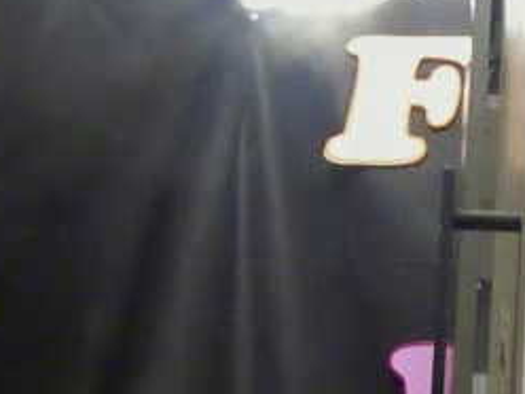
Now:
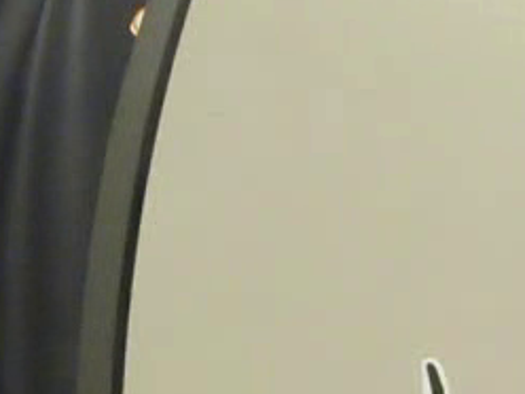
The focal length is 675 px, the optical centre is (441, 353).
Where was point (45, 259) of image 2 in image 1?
[269, 346]
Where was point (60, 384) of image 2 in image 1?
out of view
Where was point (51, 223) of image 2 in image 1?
[273, 317]
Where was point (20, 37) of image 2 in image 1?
[227, 162]
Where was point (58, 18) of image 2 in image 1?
[255, 147]
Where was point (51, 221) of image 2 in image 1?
[272, 315]
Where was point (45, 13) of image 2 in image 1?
[243, 143]
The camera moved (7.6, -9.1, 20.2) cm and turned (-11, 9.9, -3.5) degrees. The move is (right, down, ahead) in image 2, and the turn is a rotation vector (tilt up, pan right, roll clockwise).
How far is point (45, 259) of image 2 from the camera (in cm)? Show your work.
Match in image 1: (269, 346)
Lens distortion: too large to triangulate
Depth by eye ~ 77.8 cm
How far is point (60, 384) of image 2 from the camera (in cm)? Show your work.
Match in image 1: out of view, so can't triangulate
Depth by eye ~ 79.7 cm
